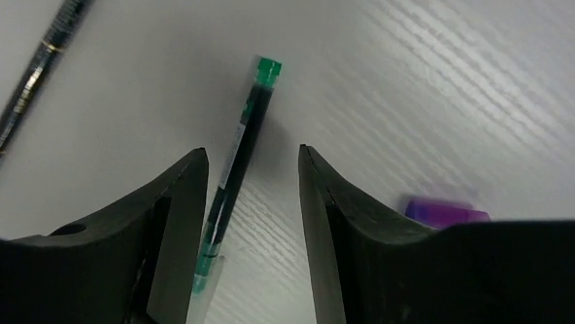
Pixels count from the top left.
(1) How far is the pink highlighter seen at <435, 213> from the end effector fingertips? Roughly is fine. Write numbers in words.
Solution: Eight centimetres
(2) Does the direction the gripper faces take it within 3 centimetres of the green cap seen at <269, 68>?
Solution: Yep
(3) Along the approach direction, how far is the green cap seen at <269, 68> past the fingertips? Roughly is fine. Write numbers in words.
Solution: Three centimetres
